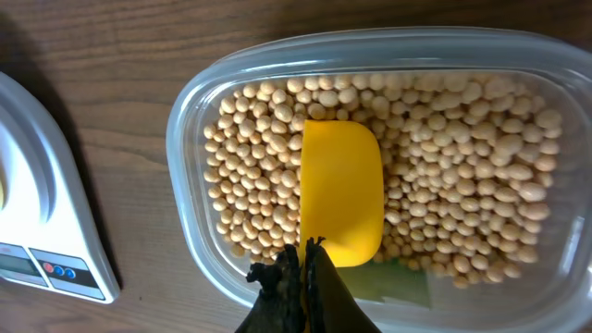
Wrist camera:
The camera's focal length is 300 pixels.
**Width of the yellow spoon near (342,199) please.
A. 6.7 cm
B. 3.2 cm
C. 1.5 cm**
B

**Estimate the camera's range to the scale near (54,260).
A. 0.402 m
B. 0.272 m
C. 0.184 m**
B

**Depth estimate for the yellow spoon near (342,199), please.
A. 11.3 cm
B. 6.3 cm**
A

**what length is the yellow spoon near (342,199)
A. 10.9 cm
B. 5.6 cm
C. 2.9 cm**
B

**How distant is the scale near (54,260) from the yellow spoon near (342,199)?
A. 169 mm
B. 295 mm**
B

